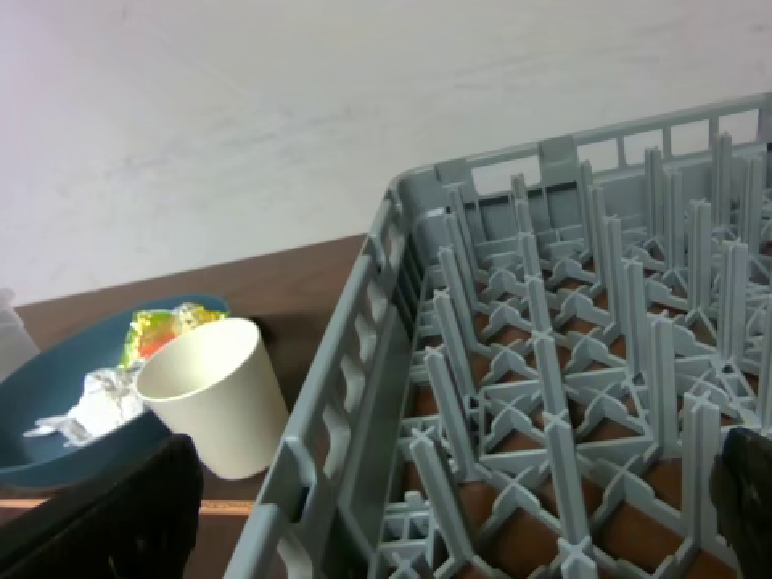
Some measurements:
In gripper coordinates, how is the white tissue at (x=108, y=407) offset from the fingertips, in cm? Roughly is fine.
It's 27 centimeters left, 18 centimeters down and 25 centimeters forward.
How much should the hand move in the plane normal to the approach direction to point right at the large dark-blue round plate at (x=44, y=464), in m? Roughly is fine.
Shift 0.26 meters left and 0.17 meters down.
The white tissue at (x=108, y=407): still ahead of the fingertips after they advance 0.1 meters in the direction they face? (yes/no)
yes
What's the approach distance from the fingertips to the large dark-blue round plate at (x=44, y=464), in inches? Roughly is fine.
Roughly 7 inches ahead of the tips.
